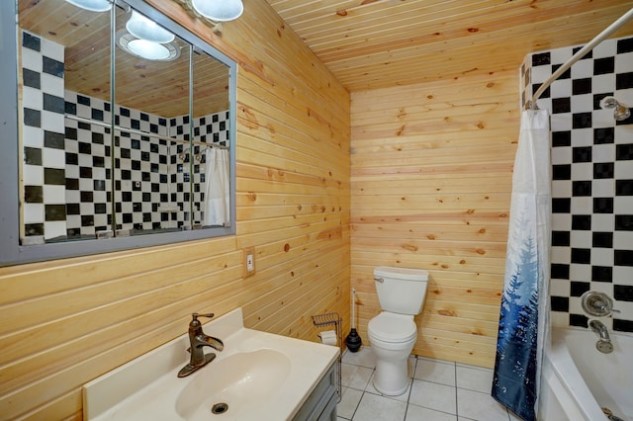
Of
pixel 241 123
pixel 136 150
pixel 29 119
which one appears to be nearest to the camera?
pixel 29 119

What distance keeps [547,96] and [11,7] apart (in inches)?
110

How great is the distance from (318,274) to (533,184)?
1555 mm

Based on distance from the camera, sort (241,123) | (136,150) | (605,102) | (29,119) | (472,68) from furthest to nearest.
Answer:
(472,68) → (605,102) → (241,123) → (136,150) → (29,119)

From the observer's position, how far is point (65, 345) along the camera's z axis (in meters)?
0.76

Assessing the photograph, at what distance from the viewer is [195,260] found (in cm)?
116

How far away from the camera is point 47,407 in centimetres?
72

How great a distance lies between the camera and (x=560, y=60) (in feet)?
6.79

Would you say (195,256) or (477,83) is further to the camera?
(477,83)

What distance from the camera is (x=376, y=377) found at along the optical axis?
2.18m

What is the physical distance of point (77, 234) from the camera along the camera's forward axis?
812 mm

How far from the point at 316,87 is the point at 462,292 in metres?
2.10

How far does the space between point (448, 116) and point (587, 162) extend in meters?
1.02

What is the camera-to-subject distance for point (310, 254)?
80.7 inches

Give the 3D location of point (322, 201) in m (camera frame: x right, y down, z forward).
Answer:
(0.05, -0.07, 2.25)

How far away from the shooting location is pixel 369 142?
2.77 meters

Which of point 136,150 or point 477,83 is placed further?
point 477,83

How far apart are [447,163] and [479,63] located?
805 millimetres

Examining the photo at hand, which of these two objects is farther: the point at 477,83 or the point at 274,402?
the point at 477,83

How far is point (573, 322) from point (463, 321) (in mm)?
731

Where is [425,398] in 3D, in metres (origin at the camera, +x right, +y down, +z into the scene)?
(0.78, 1.35, 2.04)

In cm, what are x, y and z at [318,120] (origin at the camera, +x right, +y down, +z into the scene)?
(2, -70, 220)

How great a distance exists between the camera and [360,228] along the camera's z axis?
2.82 meters
